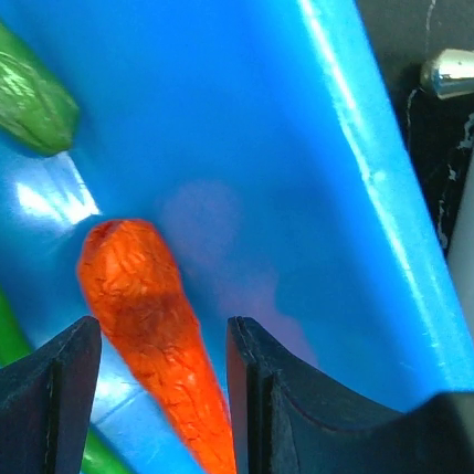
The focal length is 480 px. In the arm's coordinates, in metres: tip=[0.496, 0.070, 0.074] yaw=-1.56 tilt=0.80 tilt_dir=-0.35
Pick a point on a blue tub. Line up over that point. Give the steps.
Blue tub: at (238, 148)
Going straight down, the gripper lands at: (143, 311)
Gap right in the picture ≈ 0.005 m
Gap up in the picture ≈ 0.050 m
Picture right, in the arm's axes = (cos(yaw), sin(yaw)) = (cos(-1.56), sin(-1.56)) = (0.011, -1.000)
Picture up, in the arm's axes = (-sin(yaw), cos(yaw)) = (1.000, 0.011)
Move = gap right · picture right + gap up · picture up = 0.005 · (0.011, -1.000) + 0.050 · (1.000, 0.011) = (0.050, -0.004) m
Target = tip + move = (0.496, 0.070) + (0.050, -0.004) = (0.546, 0.066) m
Length of the move = √(0.050² + (-0.004)²) = 0.050 m
Lined up before moving (within 0.02 m)? 0.050 ≥ 0.02, so no
